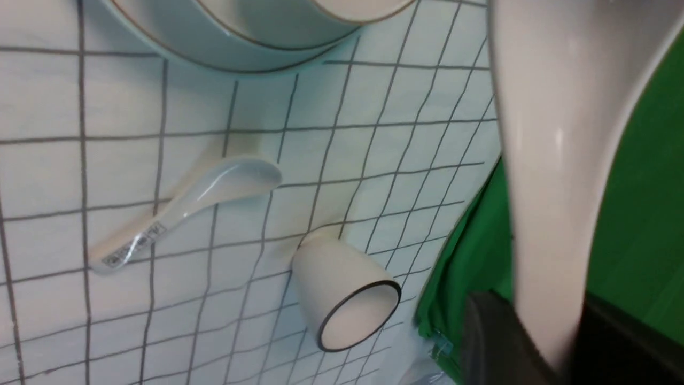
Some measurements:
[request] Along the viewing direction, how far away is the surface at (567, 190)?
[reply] 3.8 inches
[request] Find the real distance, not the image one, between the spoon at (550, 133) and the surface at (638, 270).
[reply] 13.8 inches
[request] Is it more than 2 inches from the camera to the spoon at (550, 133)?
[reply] yes
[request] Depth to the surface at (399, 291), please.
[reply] 15.0 inches
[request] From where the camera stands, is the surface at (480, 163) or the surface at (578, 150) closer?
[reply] the surface at (578, 150)
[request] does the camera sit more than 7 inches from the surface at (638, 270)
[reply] yes
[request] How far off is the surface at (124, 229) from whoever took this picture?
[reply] 12.0 inches
